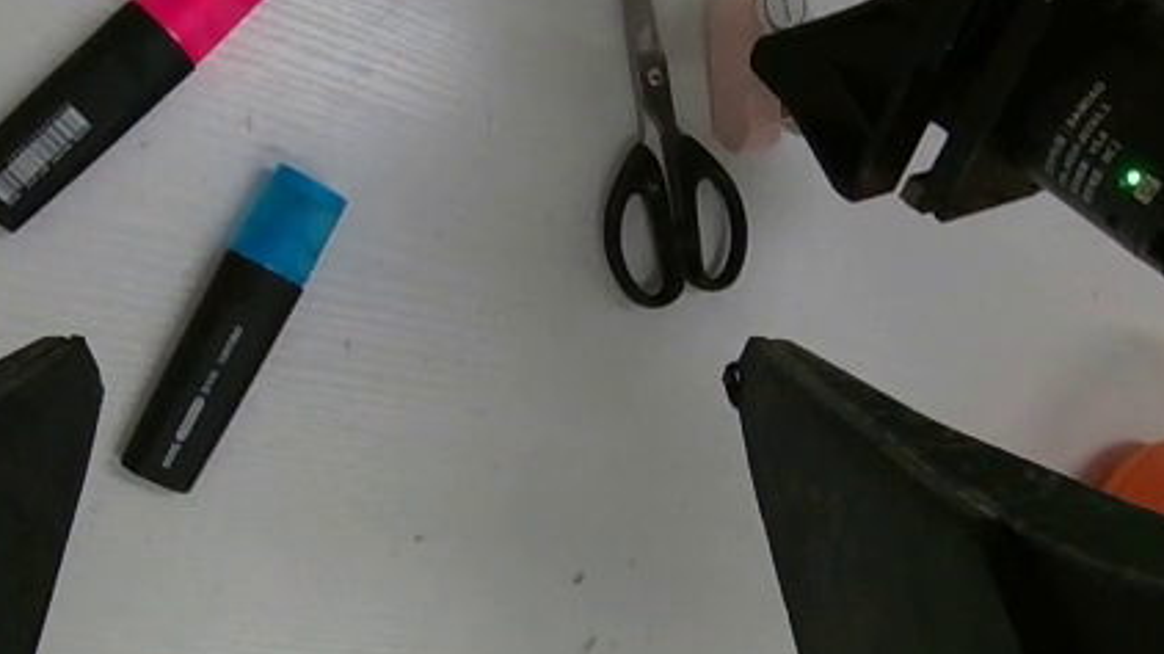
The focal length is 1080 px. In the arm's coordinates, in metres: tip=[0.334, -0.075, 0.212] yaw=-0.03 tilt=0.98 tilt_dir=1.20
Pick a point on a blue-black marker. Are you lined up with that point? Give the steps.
Blue-black marker: at (263, 274)
Where the gripper would land if lowered straight down: (143, 300)
Gap right in the picture ≈ 0.034 m
Gap up in the picture ≈ 0.008 m
Picture right, in the arm's axes = (cos(yaw), sin(yaw)) = (cos(-0.03), sin(-0.03)) = (1.000, -0.030)
Picture up, in the arm's axes = (-sin(yaw), cos(yaw)) = (0.030, 1.000)
Move = gap right * picture right + gap up * picture up = 0.034 * (1.000, -0.030) + 0.008 * (0.030, 1.000) = (0.034, 0.007) m
New position = tip + move = (0.334, -0.075) + (0.034, 0.007) = (0.368, -0.068) m
Distance to move = sqrt(0.034^2 + 0.007^2) = 0.035 m
Lined up (within 0.02 m)? 0.035 >= 0.02, so no
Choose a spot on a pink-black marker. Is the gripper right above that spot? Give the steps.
Pink-black marker: at (169, 26)
Where the gripper would land if lowered straight down: (143, 300)
Gap right in the picture ≈ 0.005 m
Gap up in the picture ≈ 0.081 m
Picture right, in the arm's axes = (cos(yaw), sin(yaw)) = (cos(-0.03), sin(-0.03)) = (1.000, -0.030)
Picture up, in the arm's axes = (-sin(yaw), cos(yaw)) = (0.030, 1.000)
Move = gap right * picture right + gap up * picture up = 0.005 * (1.000, -0.030) + 0.081 * (0.030, 1.000) = (0.007, 0.081) m
New position = tip + move = (0.334, -0.075) + (0.007, 0.081) = (0.341, 0.006) m
Distance to move = sqrt(0.007^2 + 0.081^2) = 0.081 m
Lined up (within 0.02 m)? 0.081 >= 0.02, so no
